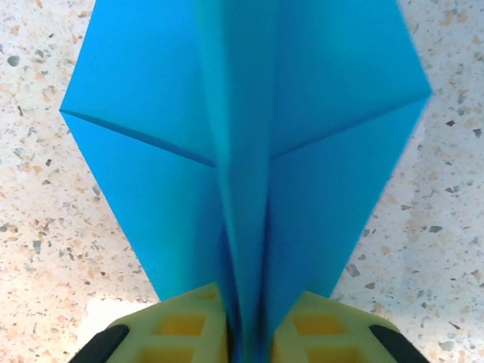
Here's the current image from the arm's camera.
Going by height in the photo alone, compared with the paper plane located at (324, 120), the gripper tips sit lower.
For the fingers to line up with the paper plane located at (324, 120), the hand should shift 0.02 m to the right.
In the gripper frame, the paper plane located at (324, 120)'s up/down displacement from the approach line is 0.05 m up.
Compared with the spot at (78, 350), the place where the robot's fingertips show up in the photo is higher.
